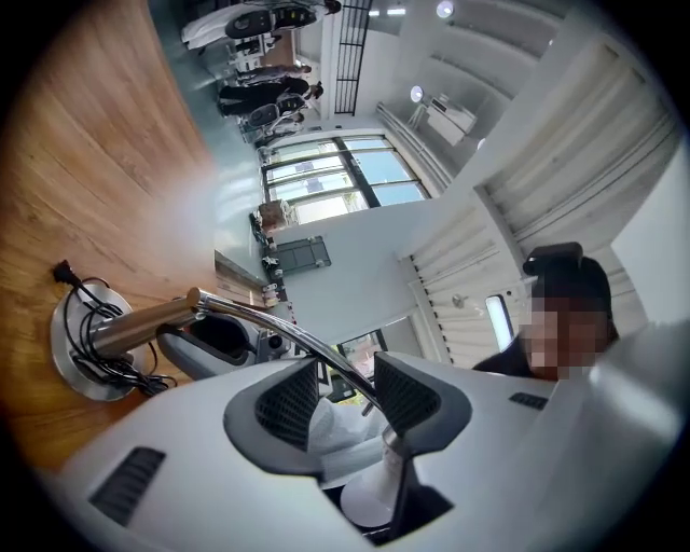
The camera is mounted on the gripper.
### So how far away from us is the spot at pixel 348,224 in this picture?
~11.1 feet

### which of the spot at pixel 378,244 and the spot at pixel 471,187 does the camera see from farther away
the spot at pixel 378,244

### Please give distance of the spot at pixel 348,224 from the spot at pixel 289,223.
~4.4 feet

